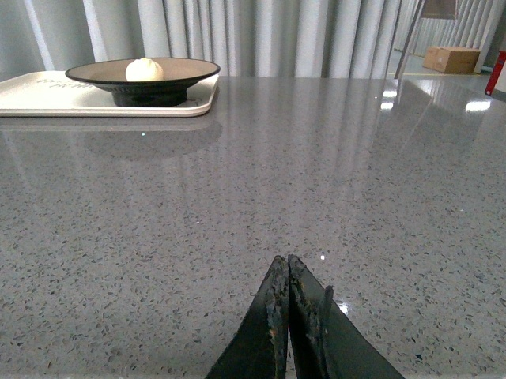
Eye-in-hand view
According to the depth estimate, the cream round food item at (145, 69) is 0.452 meters from the camera.
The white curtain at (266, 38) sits 0.668 meters from the camera.
